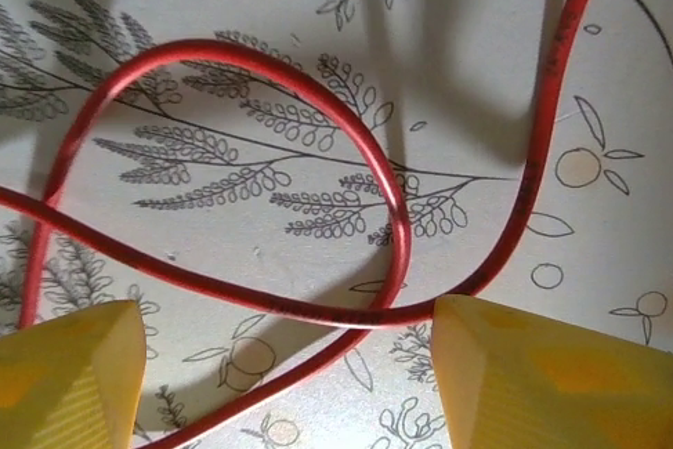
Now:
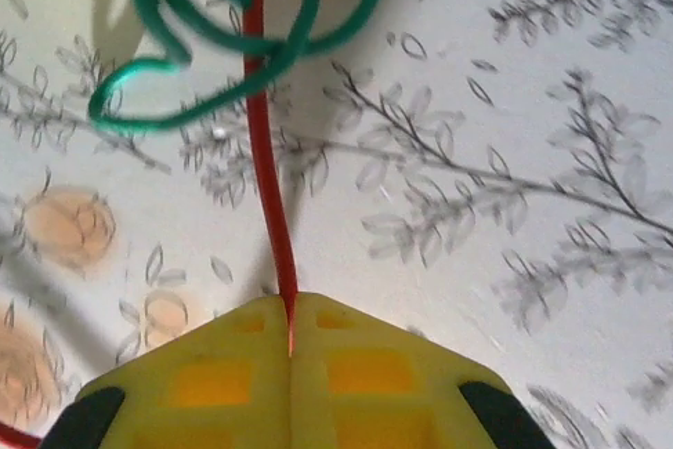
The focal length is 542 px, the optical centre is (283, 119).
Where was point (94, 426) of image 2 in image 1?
on the gripper
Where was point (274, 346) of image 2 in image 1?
on the gripper
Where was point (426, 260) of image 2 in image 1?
out of view
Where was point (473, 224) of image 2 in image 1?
out of view
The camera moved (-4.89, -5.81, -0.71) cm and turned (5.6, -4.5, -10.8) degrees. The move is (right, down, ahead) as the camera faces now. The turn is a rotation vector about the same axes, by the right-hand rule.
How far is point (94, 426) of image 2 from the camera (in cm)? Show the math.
Match in image 1: it moves with the camera, so can't triangulate
Estimated depth ≈ 5.7 cm
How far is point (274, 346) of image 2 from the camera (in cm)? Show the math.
Match in image 1: it moves with the camera, so can't triangulate
Estimated depth ≈ 7.3 cm
